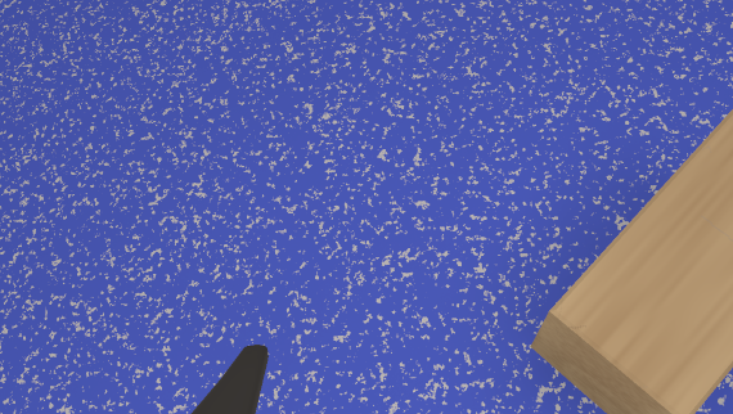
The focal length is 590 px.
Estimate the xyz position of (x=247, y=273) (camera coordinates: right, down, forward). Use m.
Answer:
(-0.044, 0.025, 0.219)

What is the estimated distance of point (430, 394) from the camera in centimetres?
19.2

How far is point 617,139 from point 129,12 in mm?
222

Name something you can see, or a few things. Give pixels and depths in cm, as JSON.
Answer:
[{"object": "block", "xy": [702, 269], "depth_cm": 14.1}]

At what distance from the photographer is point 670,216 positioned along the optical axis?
147mm

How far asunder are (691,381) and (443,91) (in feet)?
0.462

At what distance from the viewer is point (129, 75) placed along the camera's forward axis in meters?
0.265

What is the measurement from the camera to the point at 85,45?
277 mm

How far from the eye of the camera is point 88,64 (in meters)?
0.272

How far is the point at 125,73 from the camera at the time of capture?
26.6 cm

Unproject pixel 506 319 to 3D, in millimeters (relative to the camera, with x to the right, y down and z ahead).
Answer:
(47, 38, 197)

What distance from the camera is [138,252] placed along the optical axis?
230 mm

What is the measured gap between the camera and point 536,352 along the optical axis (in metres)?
0.191

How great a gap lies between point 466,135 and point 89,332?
0.159 m
